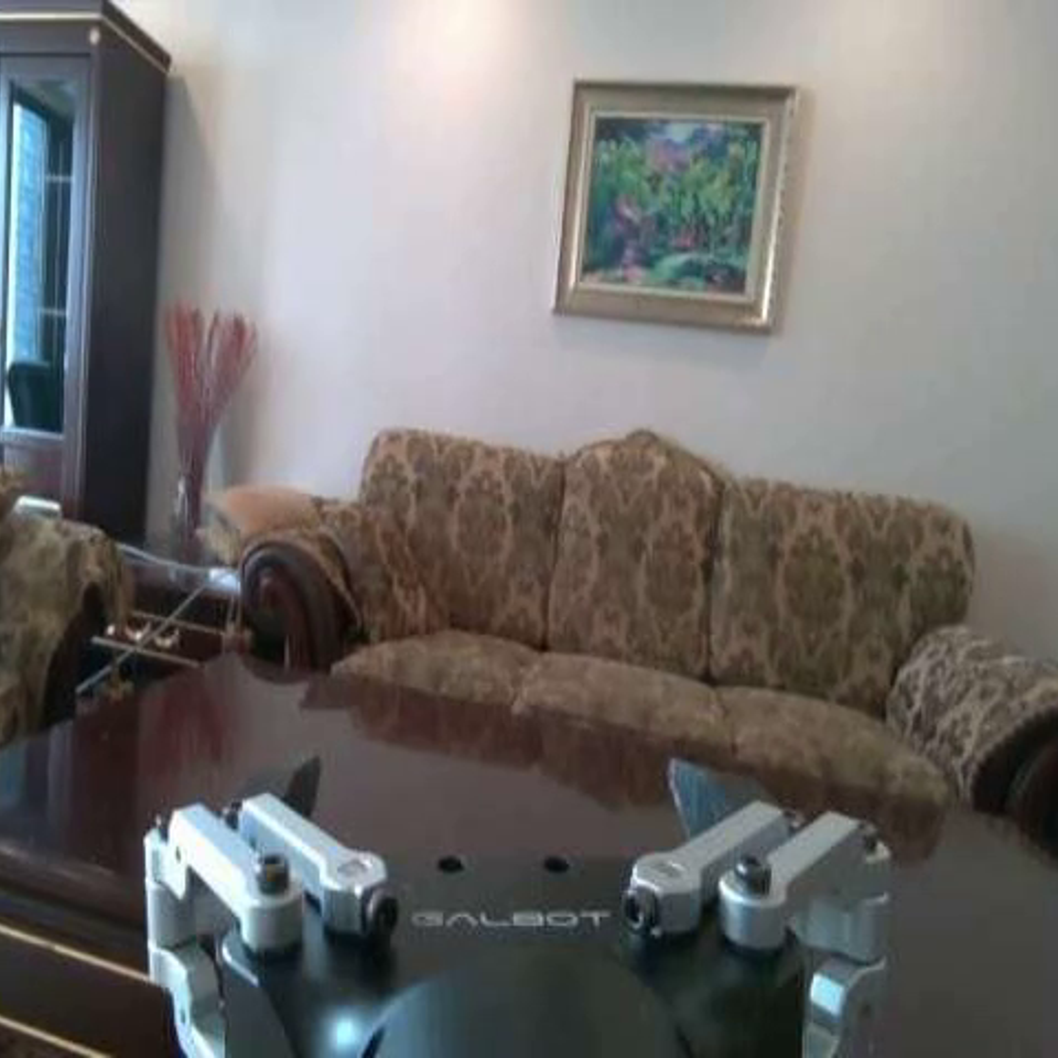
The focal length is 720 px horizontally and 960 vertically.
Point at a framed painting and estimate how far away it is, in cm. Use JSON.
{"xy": [673, 203], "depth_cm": 260.2}
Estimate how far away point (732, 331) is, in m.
2.582
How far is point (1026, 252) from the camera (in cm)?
233.6
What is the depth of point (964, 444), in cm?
239.5
